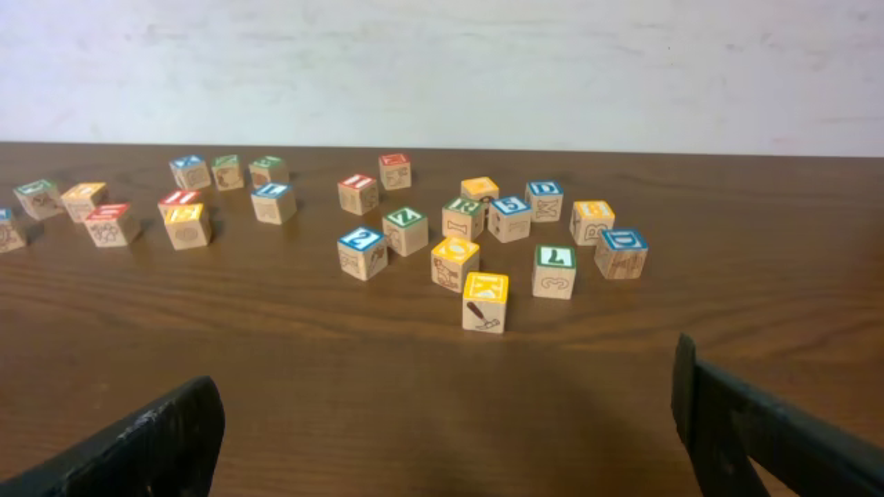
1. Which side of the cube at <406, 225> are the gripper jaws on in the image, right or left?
right
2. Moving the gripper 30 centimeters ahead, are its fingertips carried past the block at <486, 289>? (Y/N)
Y
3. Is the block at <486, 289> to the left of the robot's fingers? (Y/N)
N
